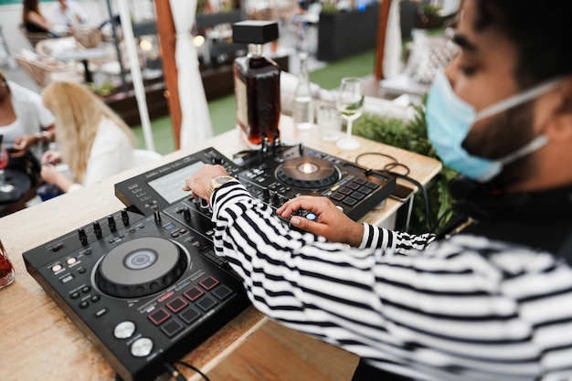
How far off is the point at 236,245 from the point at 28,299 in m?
0.43

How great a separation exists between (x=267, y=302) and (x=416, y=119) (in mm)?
1455

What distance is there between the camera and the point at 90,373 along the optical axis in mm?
607

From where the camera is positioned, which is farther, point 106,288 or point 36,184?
point 36,184

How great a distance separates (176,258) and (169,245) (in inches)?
1.8

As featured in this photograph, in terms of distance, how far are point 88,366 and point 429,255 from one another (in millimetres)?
551

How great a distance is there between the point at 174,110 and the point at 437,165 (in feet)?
6.57

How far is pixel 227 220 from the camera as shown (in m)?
0.68

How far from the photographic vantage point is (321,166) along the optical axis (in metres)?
1.06

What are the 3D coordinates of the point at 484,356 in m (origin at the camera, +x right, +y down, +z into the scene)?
(0.22, 0.19, 0.43)

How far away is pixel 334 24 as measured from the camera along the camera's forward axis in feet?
21.1

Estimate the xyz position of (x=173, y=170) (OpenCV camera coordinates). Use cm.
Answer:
(-31, -5, 105)

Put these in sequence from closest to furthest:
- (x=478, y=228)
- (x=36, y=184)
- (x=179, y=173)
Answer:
(x=478, y=228)
(x=179, y=173)
(x=36, y=184)

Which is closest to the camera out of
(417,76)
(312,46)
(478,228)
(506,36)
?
(506,36)

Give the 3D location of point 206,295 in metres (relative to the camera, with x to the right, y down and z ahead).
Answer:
(-0.13, 0.18, 0.66)

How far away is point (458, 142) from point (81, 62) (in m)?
5.41

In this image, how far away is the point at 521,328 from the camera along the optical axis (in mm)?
411

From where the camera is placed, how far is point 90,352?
64 centimetres

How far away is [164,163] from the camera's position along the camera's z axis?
50.4 inches

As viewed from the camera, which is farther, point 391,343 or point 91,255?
point 91,255

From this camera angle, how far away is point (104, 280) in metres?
0.66

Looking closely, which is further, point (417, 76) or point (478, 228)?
point (417, 76)

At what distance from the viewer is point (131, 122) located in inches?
159
